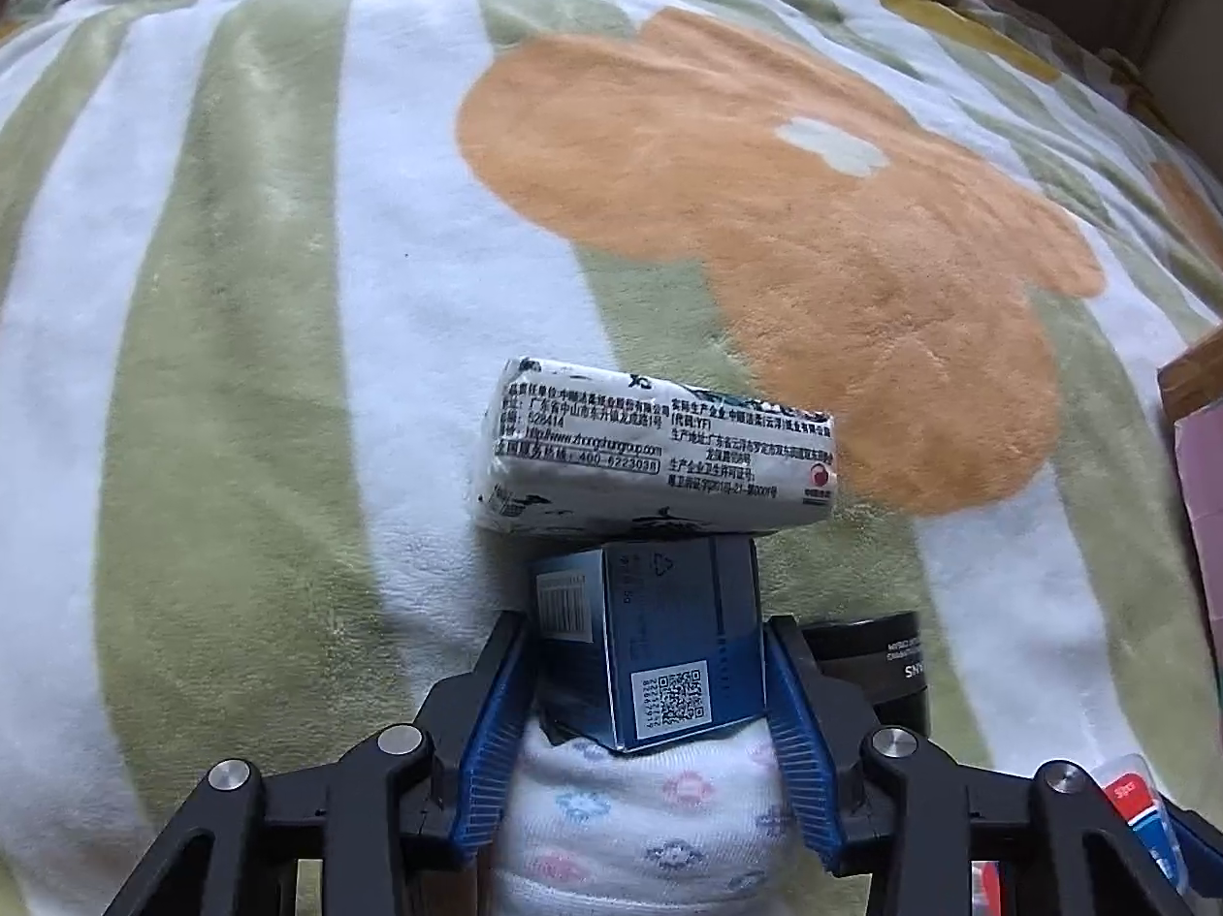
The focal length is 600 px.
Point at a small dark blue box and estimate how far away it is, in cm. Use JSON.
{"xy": [658, 637], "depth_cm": 10.0}
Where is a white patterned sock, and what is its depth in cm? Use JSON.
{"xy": [637, 855], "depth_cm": 8.8}
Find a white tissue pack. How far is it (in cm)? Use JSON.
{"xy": [658, 448], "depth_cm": 9.4}
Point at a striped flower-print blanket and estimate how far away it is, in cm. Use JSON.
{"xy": [259, 322], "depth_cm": 12.8}
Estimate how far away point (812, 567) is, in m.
0.147
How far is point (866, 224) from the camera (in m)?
0.185
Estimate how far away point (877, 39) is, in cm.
38.2
